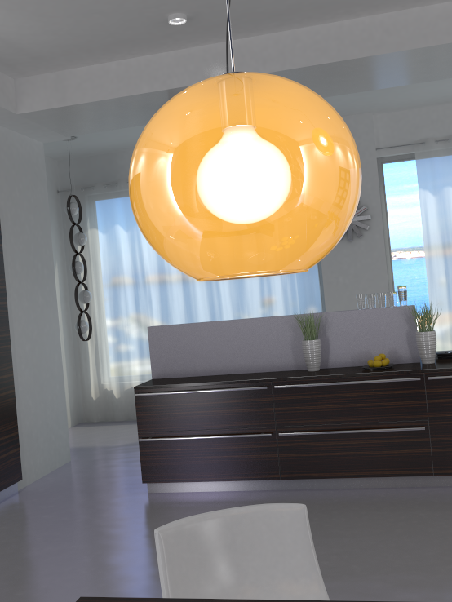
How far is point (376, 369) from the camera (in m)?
5.491
